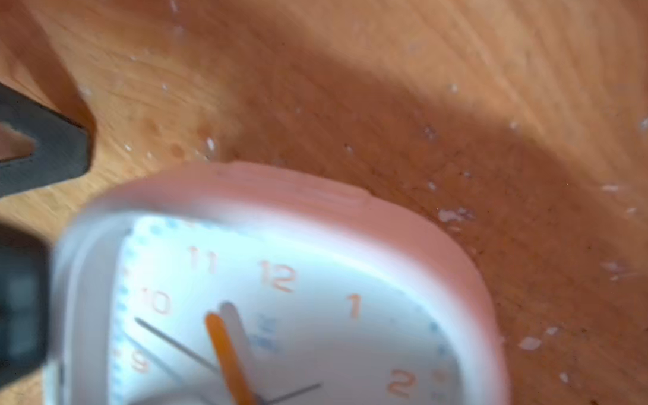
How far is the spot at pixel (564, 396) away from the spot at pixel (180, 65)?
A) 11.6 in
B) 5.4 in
B) 5.4 in
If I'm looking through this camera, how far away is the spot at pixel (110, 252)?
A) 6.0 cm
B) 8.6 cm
B) 8.6 cm
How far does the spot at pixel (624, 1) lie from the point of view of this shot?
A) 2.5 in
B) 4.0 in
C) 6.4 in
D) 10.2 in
B) 4.0 in
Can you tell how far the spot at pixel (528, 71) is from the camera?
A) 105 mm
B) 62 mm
A) 105 mm
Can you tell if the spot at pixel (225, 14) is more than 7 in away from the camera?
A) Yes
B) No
B) No
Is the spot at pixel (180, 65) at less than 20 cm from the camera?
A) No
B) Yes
B) Yes
